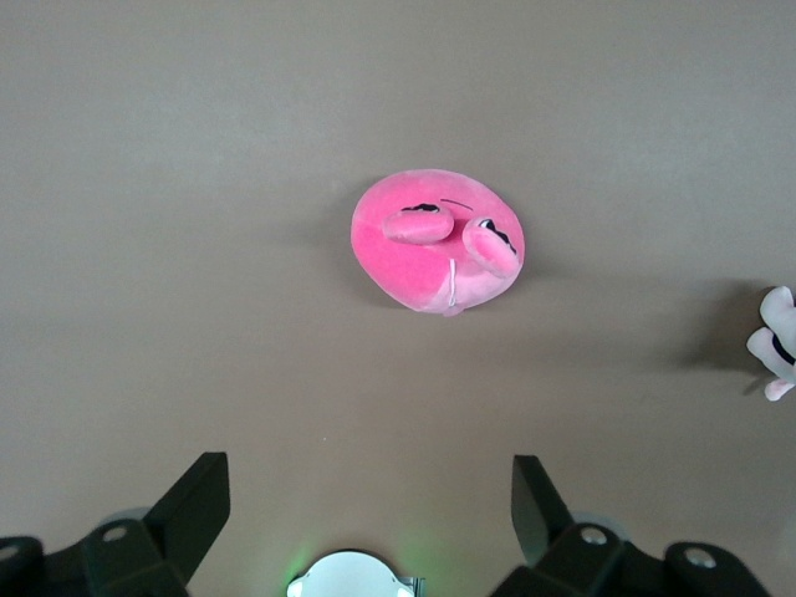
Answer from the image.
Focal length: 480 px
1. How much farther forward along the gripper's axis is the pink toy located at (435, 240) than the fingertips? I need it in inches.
10.3 inches.
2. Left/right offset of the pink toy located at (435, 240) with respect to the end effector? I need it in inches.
1.6 inches right.
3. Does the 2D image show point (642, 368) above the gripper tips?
Yes.
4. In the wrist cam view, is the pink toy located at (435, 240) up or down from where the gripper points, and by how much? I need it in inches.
3.7 inches up.
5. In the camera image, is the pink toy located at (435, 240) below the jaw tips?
No.
